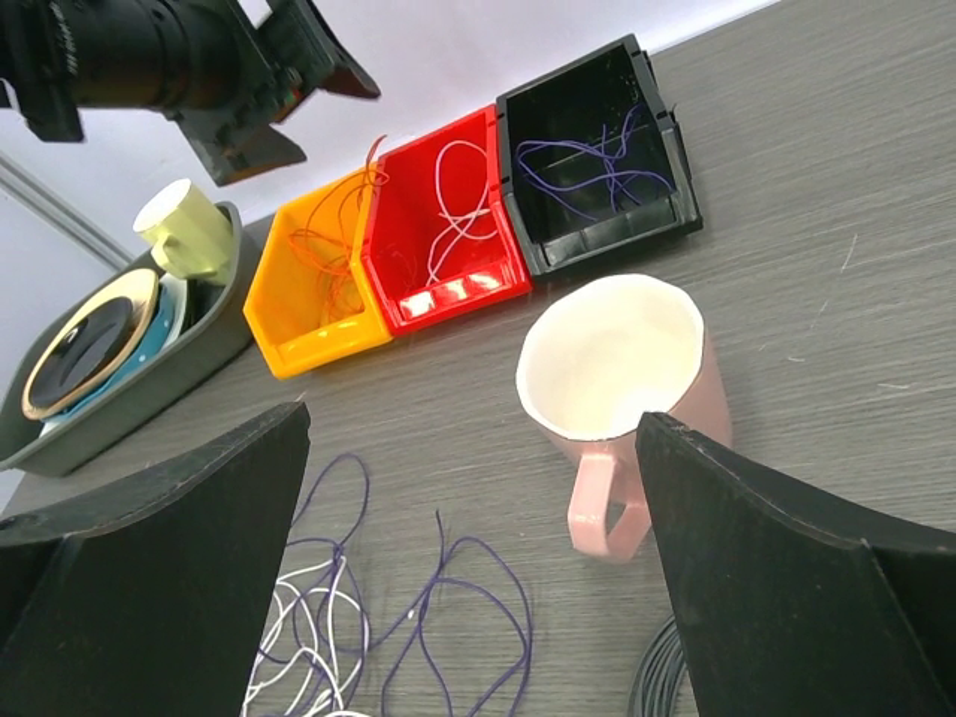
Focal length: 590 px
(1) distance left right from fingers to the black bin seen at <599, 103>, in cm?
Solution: right by 10.1 cm
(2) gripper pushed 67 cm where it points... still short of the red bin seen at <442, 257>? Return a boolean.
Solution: false
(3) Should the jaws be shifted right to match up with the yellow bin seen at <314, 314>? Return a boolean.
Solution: false
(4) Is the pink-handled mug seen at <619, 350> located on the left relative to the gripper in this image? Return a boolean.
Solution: false
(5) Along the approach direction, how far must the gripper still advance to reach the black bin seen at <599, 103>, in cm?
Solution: 39.3 cm
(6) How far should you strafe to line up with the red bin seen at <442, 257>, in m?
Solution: left by 0.032 m
